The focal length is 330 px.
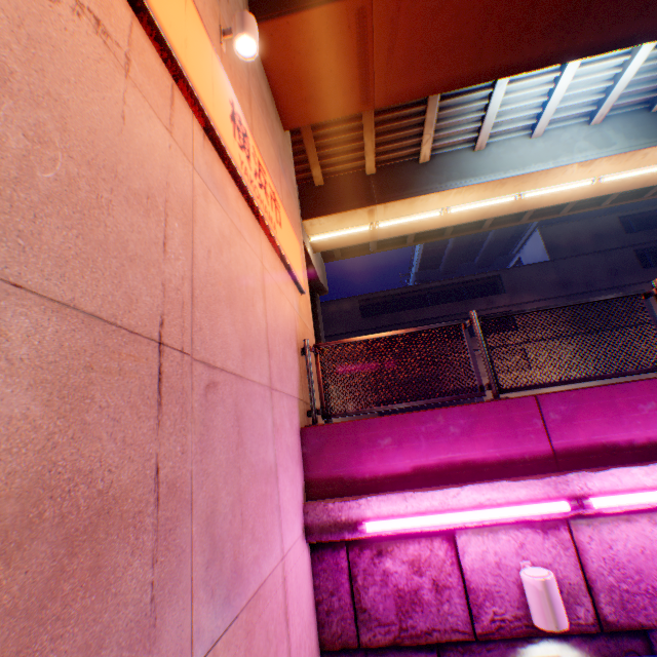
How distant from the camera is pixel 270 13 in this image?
5773mm

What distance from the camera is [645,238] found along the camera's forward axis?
81.5 feet

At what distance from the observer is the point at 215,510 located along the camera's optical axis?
1.96m

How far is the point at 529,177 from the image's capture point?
10.3 metres

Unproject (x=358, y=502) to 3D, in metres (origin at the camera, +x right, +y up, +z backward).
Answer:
(0.35, -1.98, -3.75)

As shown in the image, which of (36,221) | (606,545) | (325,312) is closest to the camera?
(36,221)

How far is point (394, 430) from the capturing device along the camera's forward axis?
4117 millimetres

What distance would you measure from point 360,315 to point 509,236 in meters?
29.4

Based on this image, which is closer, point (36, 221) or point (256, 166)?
point (36, 221)

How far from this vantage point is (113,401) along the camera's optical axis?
1.35 meters

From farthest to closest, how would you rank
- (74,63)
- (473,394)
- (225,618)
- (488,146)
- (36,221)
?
(488,146), (473,394), (225,618), (74,63), (36,221)

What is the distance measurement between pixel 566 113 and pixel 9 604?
1430 centimetres

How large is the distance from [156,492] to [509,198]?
42.1ft

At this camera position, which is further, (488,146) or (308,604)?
(488,146)

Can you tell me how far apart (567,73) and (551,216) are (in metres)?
8.01

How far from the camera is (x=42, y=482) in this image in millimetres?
1018

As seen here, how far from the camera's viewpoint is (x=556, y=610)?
3.01 meters

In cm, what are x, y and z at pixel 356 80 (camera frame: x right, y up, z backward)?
(59, 514, -682)

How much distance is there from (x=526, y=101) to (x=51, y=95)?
12.1 metres

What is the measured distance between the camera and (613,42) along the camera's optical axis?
6758 millimetres

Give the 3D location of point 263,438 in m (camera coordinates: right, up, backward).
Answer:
(-0.59, -0.99, -2.95)

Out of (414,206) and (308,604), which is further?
(414,206)

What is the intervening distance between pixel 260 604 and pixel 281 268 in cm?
386
